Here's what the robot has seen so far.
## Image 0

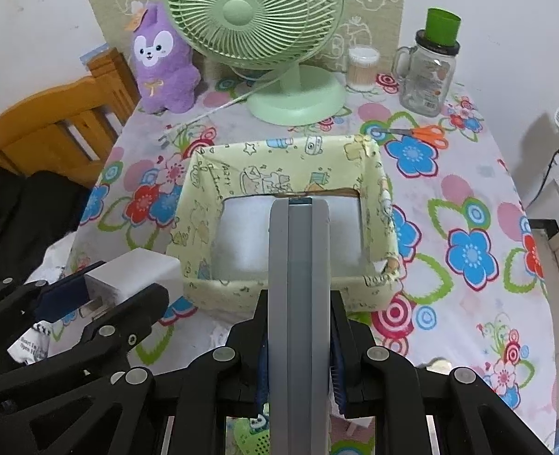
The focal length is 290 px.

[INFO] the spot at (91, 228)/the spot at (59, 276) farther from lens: The spot at (59, 276).
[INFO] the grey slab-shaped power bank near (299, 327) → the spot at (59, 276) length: 66.4 centimeters.
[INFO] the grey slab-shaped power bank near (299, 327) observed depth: 8.7 centimeters.
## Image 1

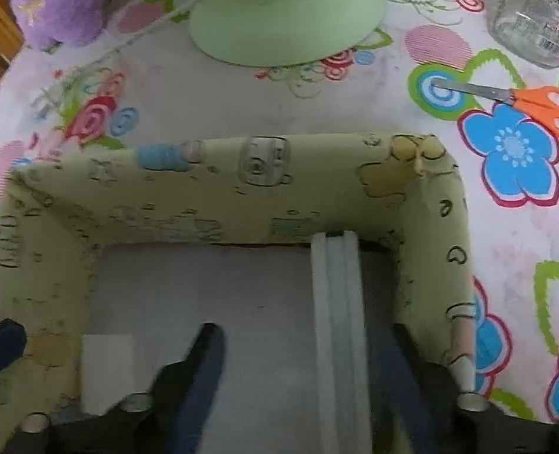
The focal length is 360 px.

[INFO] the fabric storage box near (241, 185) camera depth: 13.3 centimeters.
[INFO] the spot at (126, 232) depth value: 18.3 centimeters.
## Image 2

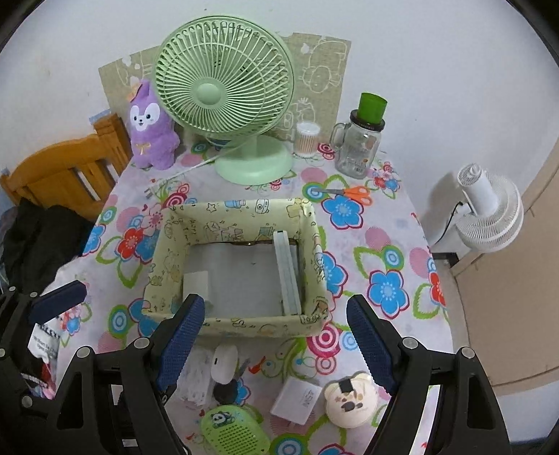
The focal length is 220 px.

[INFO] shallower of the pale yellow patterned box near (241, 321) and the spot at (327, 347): The pale yellow patterned box near (241, 321).
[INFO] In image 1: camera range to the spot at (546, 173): 20.1 centimeters.
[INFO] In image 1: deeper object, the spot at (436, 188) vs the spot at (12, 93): The spot at (12, 93).
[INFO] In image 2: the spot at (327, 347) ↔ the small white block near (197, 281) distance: 20.1 centimeters.
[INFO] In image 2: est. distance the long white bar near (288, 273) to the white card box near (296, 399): 16.3 centimeters.
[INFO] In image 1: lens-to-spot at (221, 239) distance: 18.6 centimeters.
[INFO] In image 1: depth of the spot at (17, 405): 12.5 centimeters.
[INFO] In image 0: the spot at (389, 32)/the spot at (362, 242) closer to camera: The spot at (362, 242).
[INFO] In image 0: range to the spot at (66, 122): 60.9 centimeters.
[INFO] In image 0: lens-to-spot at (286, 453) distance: 7.6 centimeters.
